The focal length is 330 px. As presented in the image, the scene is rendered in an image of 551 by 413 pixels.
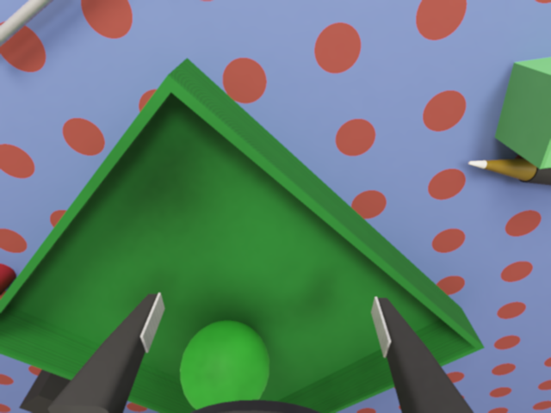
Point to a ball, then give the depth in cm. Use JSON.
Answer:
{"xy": [224, 365], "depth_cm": 18.6}

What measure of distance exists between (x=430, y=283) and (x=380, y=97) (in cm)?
12.5

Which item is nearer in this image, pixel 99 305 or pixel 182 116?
pixel 182 116

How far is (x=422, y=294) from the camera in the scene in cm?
17.4

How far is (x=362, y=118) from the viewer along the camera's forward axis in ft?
0.49

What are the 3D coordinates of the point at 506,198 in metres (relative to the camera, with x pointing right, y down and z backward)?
(0.125, -0.004, -0.176)

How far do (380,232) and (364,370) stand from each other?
127mm

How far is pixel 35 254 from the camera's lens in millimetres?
156

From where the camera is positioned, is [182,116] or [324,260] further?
[324,260]

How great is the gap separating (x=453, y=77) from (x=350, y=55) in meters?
0.05

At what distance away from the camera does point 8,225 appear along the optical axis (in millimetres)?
184

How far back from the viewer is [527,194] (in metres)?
0.17

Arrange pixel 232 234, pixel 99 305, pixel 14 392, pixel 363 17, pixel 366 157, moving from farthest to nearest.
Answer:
1. pixel 14 392
2. pixel 99 305
3. pixel 232 234
4. pixel 366 157
5. pixel 363 17

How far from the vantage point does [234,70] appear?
0.14 metres

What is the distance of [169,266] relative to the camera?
199 mm

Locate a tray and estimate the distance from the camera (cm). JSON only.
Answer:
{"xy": [221, 261], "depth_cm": 19.7}

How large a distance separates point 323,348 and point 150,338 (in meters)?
0.16

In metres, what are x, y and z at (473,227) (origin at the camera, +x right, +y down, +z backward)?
(0.113, 0.012, -0.187)

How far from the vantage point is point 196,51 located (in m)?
0.13

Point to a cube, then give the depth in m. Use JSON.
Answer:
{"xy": [44, 392], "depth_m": 0.239}
